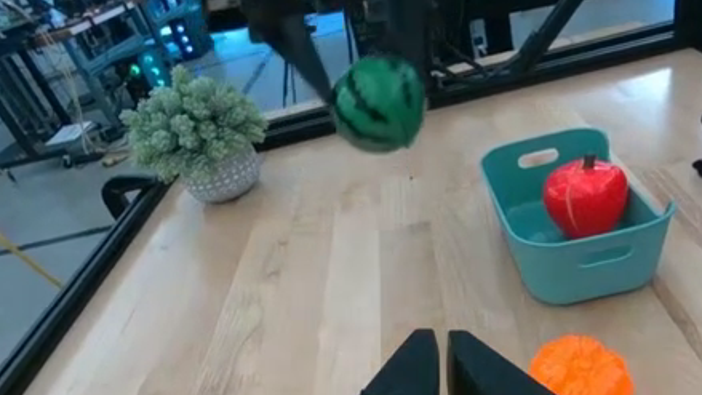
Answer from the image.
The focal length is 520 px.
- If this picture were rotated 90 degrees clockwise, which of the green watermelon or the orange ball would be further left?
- The orange ball.
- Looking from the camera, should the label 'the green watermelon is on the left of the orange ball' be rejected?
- No.
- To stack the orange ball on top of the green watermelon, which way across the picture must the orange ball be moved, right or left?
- Left.
